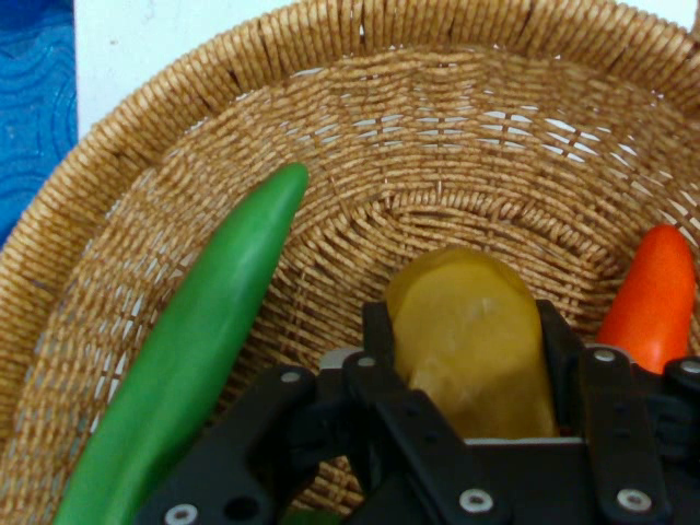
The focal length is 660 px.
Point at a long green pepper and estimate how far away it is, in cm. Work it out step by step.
Location: (209, 340)
Edges: (153, 330), (228, 374)
Apparent size = √((228 − 153)² + (374 − 330)²) = 87 px
Actual size ≈ 2.9 cm
Distance from the camera = focal length × actual size / apparent size = 660 × 2.9 / 87 = 22.0 cm
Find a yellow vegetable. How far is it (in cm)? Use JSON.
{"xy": [471, 340], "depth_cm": 16.7}
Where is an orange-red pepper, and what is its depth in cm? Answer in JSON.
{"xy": [651, 296], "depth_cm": 20.4}
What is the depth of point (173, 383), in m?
0.215
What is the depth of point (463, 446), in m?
0.105
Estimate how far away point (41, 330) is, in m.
0.208
